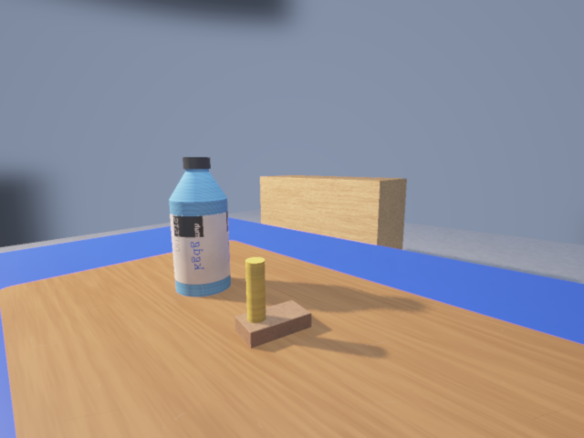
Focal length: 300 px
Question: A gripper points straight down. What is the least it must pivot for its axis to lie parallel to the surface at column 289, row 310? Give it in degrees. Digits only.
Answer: 90

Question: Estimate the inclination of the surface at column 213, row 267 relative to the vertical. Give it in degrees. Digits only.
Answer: 0

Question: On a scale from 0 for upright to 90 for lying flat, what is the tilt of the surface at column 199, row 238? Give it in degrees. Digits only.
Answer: 0

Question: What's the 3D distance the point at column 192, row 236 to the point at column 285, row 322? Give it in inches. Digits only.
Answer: 5.5

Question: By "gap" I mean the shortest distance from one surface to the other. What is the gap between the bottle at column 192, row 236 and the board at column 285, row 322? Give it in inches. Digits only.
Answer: 3.3

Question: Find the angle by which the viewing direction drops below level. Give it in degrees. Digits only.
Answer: 10

